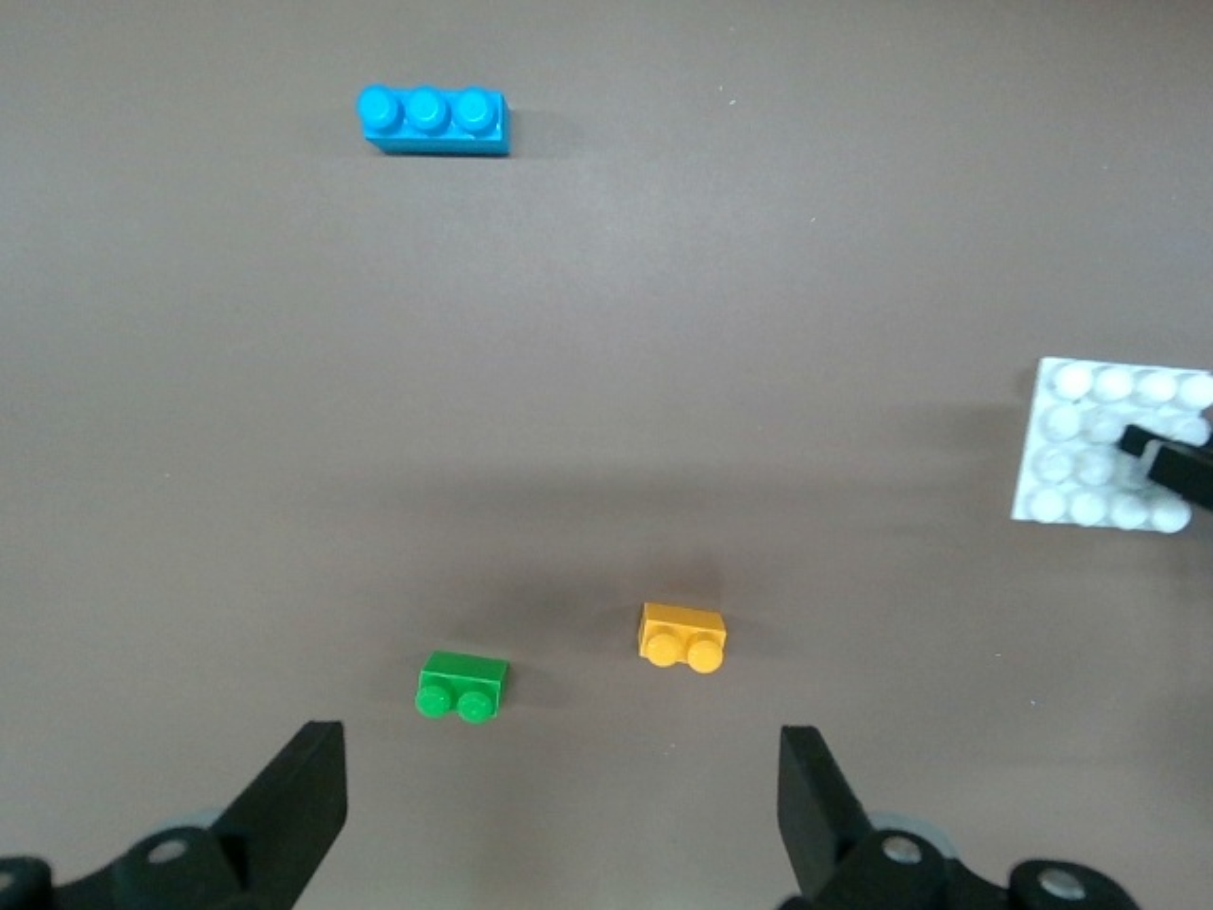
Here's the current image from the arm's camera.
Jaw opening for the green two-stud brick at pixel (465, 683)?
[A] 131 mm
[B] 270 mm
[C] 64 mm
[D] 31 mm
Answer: [C]
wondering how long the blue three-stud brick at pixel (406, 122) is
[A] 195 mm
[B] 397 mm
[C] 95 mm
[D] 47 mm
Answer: [C]
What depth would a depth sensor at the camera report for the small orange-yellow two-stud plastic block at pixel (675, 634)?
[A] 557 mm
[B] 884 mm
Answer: [A]
